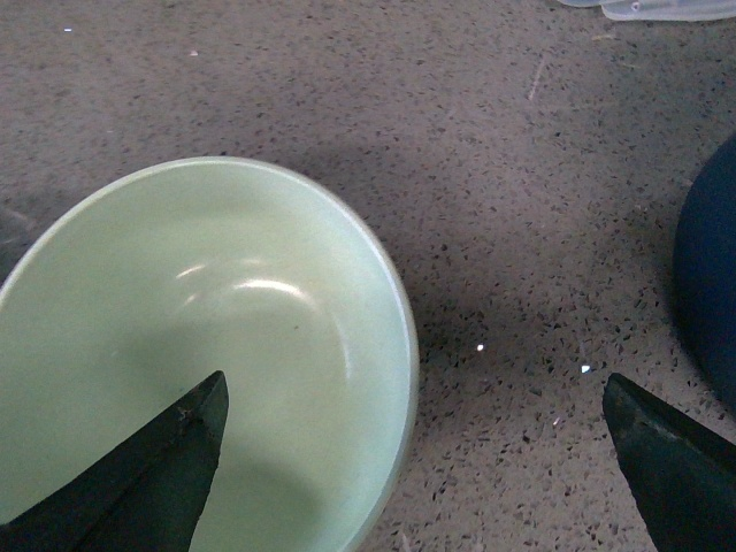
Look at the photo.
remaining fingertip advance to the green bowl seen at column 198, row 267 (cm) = 8
